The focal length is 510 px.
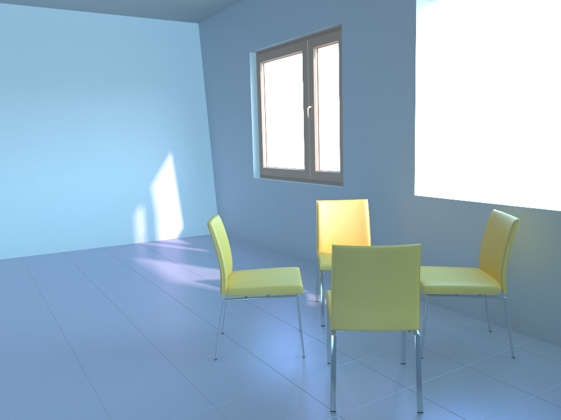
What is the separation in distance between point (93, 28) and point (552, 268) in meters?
4.97

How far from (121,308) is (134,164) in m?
2.54

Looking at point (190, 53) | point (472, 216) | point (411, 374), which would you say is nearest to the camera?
point (411, 374)

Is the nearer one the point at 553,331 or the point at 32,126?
the point at 553,331

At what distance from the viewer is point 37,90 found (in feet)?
17.0

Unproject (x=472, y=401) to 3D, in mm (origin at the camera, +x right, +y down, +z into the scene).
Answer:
(805, 804, 2145)

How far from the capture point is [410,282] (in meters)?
2.02

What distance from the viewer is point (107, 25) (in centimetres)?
556

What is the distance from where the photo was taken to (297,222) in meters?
4.68

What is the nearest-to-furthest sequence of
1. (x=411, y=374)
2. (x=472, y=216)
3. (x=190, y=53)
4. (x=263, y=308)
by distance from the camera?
1. (x=411, y=374)
2. (x=472, y=216)
3. (x=263, y=308)
4. (x=190, y=53)

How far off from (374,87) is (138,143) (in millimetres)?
3050

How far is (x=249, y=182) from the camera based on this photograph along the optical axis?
212 inches

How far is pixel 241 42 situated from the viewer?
526 centimetres

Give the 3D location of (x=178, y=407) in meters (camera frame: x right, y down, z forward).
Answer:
(-0.43, 0.83, 2.17)

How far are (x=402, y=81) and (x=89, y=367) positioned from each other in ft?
8.40

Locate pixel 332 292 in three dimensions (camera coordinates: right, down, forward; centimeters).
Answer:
(21, 33, 207)

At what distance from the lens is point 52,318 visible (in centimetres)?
332

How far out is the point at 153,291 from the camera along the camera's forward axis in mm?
3865

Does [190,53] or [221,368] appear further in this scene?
[190,53]

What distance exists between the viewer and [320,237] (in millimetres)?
3364

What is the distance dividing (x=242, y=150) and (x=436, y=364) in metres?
3.48

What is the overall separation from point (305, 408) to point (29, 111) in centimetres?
439

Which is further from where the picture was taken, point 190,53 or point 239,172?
point 190,53
